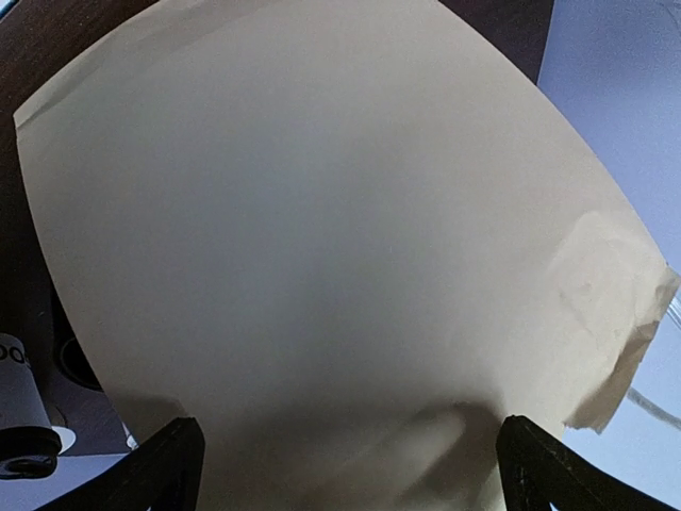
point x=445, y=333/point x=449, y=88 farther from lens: Point x=449, y=88.
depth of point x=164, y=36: 133 millimeters.
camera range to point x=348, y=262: 116 millimeters.
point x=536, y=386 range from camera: 110 millimeters.
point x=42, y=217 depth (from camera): 110 millimeters.
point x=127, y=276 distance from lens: 108 millimeters.
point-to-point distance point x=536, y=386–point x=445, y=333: 41 millimeters.
